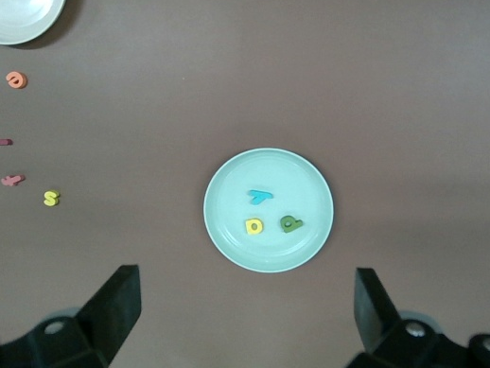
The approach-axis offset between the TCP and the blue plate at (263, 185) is forty-one centimetres.
